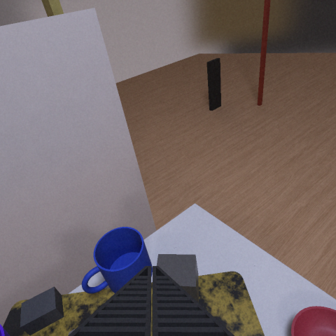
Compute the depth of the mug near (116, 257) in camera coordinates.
Roughly 45.0 cm.

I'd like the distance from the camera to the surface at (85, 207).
Maybe 70.4 cm.

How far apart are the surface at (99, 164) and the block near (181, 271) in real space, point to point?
I get 43.5 cm.

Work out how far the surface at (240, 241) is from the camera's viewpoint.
Maybe 45.3 cm.

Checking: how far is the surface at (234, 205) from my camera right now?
Depth: 139.5 cm.

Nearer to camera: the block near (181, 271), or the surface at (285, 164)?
It's the block near (181, 271).

